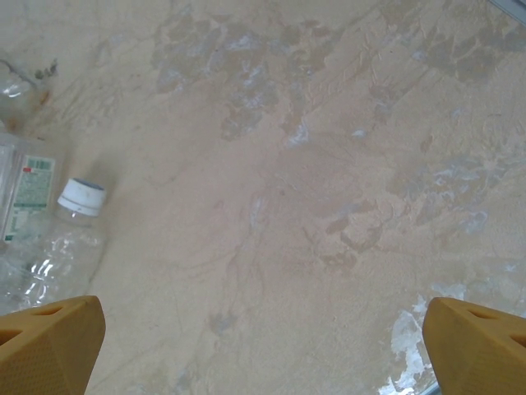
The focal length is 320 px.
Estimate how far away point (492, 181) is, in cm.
22.6
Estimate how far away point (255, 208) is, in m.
0.262
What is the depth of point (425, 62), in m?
0.248
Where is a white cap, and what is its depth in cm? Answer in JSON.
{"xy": [83, 197], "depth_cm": 25.1}
